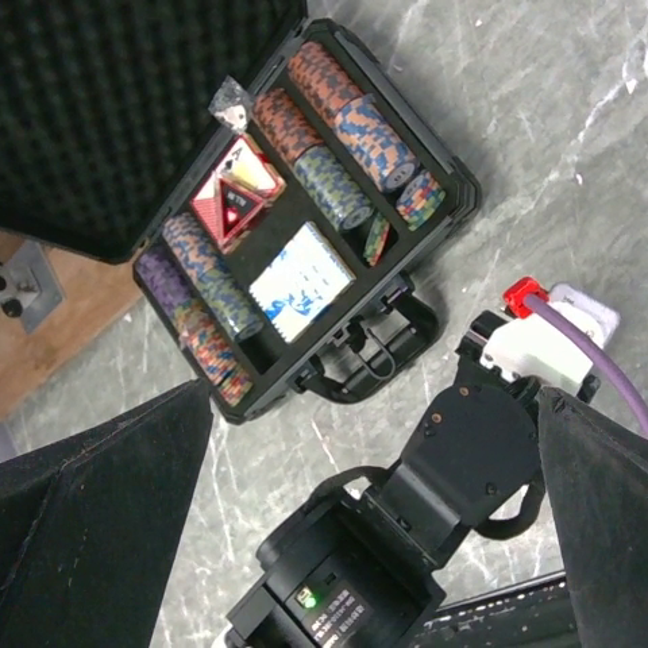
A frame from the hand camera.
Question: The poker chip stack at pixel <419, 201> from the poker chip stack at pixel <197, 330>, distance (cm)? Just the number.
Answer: 26.1

